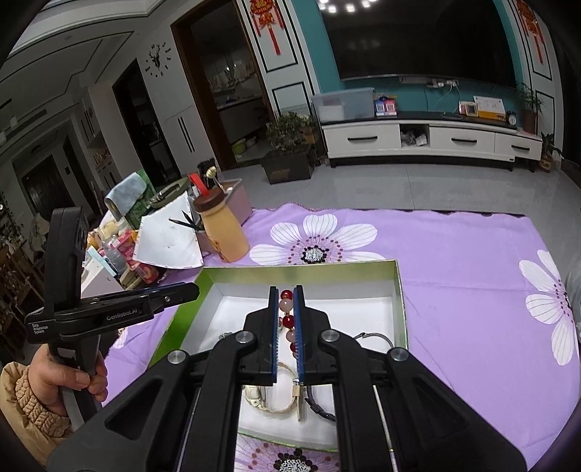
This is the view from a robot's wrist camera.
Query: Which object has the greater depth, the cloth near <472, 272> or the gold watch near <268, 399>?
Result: cloth
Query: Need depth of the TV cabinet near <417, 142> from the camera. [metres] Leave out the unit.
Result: 1.393
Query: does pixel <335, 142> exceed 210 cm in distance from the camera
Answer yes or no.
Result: no
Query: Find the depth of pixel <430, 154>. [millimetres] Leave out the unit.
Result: 1365
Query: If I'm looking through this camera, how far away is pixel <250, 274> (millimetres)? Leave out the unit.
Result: 303
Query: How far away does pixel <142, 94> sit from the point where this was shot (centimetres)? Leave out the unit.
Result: 272.6
